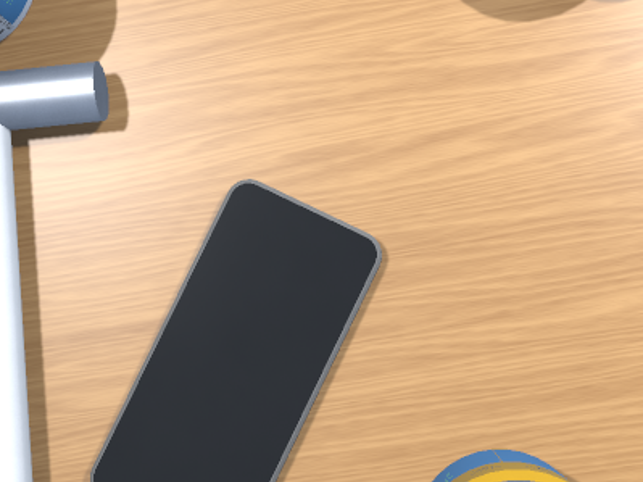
At what distance from the camera does the phone seen at (236, 368) appear? In inches, please.

21.1 in.

How far apart are point (49, 16) and the phone seen at (236, 368) in real space, point to point? In inches, please.

7.3 in.

Measure point (5, 37) to point (390, 79), straight line. In inches, please.

7.0 in.

What's the depth to point (508, 457)? In inches, please.

19.1 in.

Camera distance of point (390, 79)? In inches, please.

21.7 in.

Any idea how far point (8, 363) is from point (508, 457)? In inches, please.

8.5 in.

From the camera, how far is point (49, 16)? In inches, please.

22.3 in.

